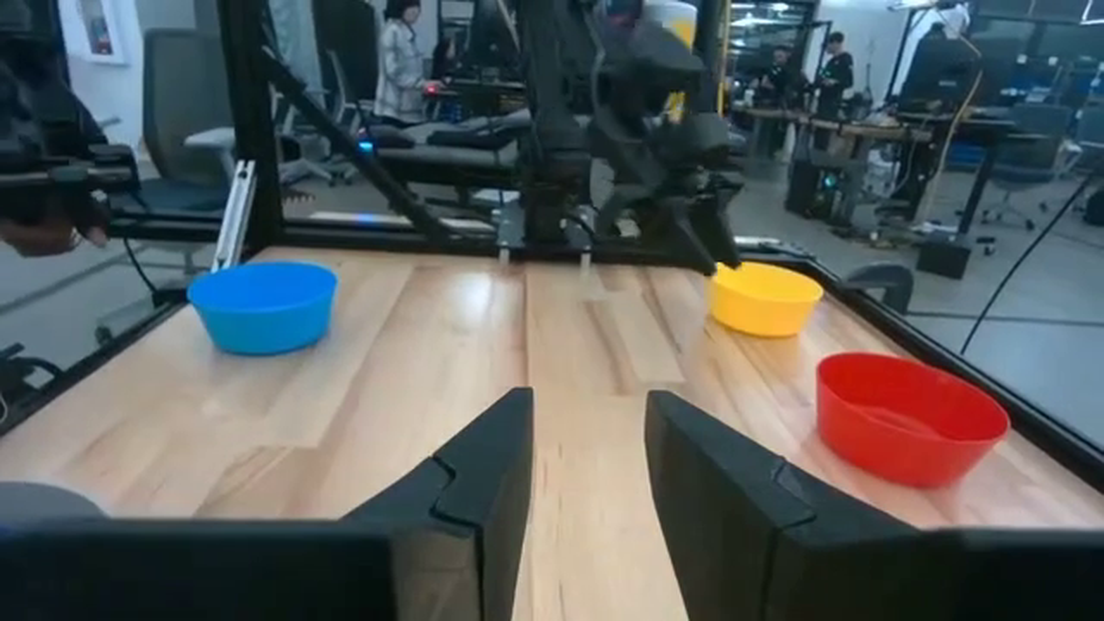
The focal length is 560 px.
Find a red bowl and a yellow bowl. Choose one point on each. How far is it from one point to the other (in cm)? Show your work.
Red bowl: pixel (934, 411), depth ≈ 41.8 cm
Yellow bowl: pixel (742, 301), depth ≈ 56.4 cm
Gap in the image plane ≈ 12.8 cm
Depth gap = 56.4 − 41.8 = 14.6 cm
Total distance = √(gap in the image plane² + depth gap²) = √(12.8² + 14.6²) = 19.4 cm
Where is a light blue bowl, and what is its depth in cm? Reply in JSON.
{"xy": [263, 290], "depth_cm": 53.0}
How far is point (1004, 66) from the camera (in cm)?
367.4
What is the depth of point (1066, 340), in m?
2.807
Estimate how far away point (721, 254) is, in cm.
54.6
